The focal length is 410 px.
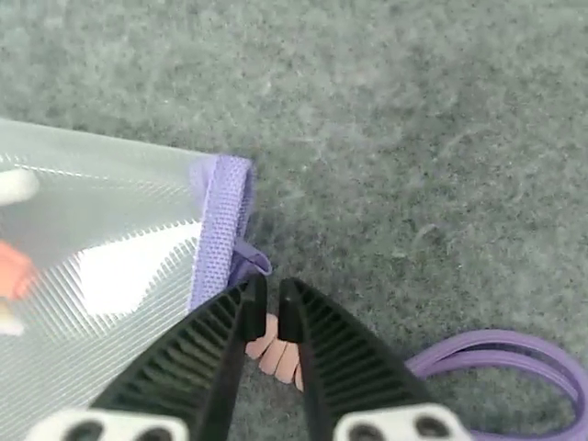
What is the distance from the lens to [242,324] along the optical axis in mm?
108

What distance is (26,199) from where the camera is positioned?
0.140 metres

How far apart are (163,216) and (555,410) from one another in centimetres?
15.2

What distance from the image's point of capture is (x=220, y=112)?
15.9cm

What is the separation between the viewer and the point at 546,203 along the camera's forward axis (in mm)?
160

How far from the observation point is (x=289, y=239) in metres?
0.151

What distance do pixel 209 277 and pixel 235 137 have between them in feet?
0.208

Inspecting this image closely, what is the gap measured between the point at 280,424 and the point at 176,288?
0.057 metres

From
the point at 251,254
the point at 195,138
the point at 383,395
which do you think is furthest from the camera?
the point at 195,138

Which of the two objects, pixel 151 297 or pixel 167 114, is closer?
pixel 151 297

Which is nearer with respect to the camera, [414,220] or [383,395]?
[383,395]

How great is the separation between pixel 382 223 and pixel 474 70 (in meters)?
0.076

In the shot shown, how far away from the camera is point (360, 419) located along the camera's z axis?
7.4 cm

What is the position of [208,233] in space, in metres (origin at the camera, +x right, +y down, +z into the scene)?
(-0.027, 0.004, 0.115)

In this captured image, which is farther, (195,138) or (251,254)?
(195,138)

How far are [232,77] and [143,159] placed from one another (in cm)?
4.7

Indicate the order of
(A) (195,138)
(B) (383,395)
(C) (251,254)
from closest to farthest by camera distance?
(B) (383,395) < (C) (251,254) < (A) (195,138)

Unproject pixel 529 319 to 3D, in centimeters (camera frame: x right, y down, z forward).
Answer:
(8.2, 3.5, 15.1)

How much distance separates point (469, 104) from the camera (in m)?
0.166

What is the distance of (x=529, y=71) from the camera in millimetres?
172

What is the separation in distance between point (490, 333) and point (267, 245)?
0.277 ft

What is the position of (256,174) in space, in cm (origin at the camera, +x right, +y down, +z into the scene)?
(-1.8, -1.8, 15.5)

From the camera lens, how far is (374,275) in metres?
0.150
